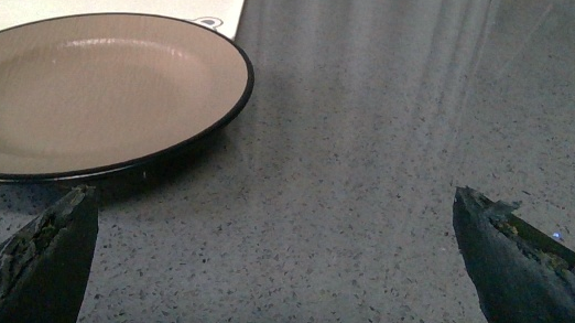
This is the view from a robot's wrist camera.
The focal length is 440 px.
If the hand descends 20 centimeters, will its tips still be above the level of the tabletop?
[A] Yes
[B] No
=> [B] No
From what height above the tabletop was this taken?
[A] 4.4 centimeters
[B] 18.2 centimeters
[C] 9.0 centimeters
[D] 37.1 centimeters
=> [B] 18.2 centimeters
